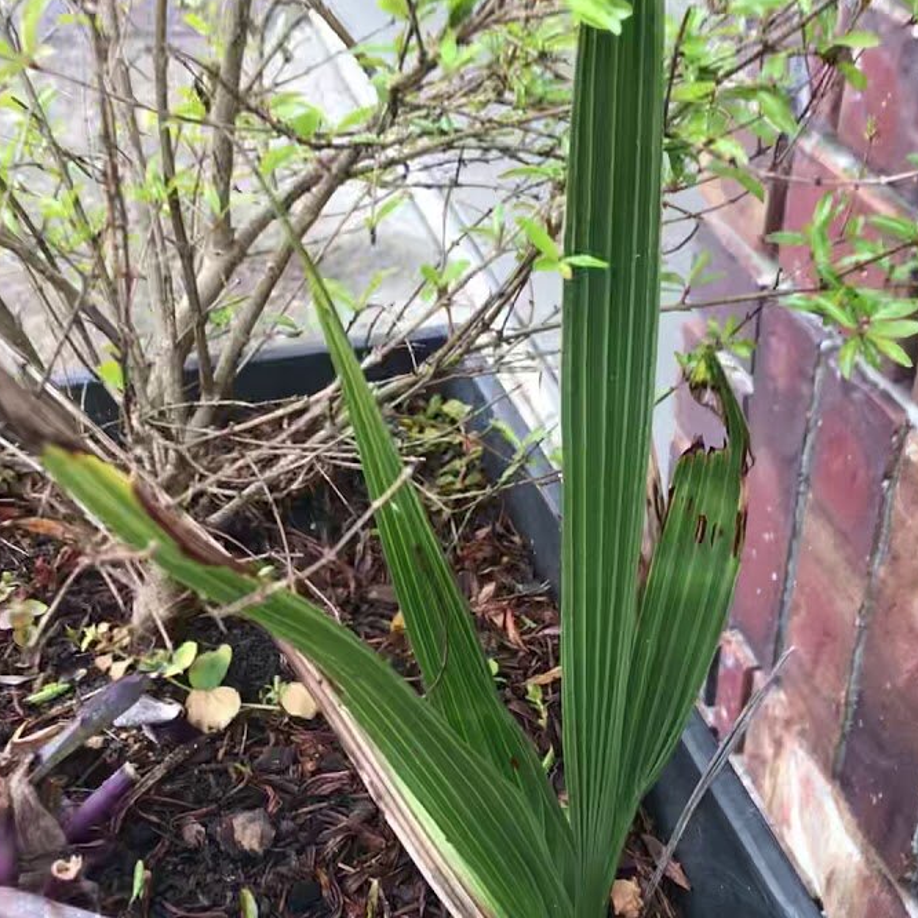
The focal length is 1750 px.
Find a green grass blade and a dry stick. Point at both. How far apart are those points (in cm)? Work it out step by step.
Green grass blade: at (432, 590), depth: about 57.8 cm
Dry stick: at (713, 773), depth: about 65.6 cm
Gap across the image: about 12.8 cm
Depth gap = 65.6 - 57.8 = 7.8 cm
Total distance = sqrt(gap across the image^2 + depth gap^2) = sqrt(12.8^2 + 7.8^2) = 15.0 cm
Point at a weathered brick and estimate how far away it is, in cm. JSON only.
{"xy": [911, 645], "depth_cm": 72.1}
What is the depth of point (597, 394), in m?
0.55
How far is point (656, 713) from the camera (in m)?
0.63
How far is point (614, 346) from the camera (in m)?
0.54
